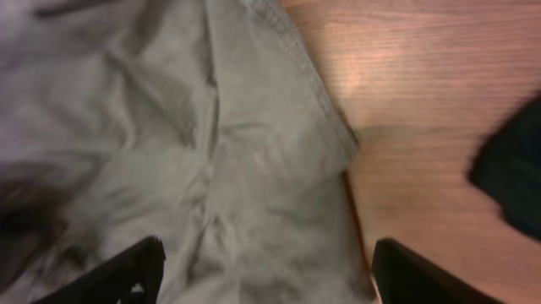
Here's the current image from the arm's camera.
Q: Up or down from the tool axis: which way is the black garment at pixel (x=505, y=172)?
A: down
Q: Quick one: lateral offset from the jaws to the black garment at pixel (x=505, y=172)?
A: 0.163 metres right
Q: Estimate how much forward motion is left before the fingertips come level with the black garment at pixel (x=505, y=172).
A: 0.093 metres
